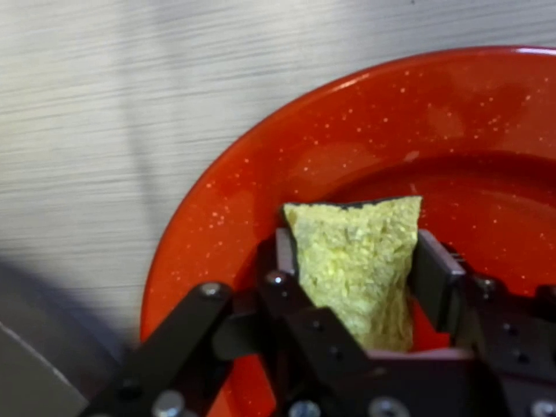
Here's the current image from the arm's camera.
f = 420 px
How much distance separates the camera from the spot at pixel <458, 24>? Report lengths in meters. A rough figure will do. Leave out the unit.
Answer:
0.15
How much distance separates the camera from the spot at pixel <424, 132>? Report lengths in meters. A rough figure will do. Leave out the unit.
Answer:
0.15
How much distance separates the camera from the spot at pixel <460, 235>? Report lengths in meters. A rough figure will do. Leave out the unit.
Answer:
0.17
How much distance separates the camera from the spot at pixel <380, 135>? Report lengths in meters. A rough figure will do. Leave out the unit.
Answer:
0.15
